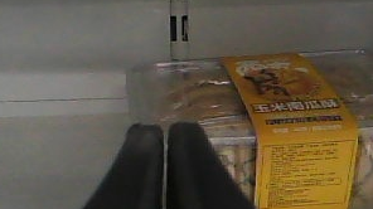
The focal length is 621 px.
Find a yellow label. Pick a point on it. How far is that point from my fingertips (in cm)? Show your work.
Where the fingertips would meet: at (166, 168), depth ≈ 12.0 cm
Yellow label: at (290, 135), depth ≈ 43.3 cm
Forward = object depth - fingertip depth = 43.3 - 12.0 = 31.3 cm
Right of the fingertips ≈ 8.6 cm
Down from the fingertips ≈ 5.4 cm
Straight-line distance = sqrt(forward^2 + right^2 + down^2) = sqrt(31.3^2 + 8.6^2 + 5.4^2) = 32.9 cm
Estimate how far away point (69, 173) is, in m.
0.563
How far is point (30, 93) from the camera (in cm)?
65.8
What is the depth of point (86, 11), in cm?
63.0
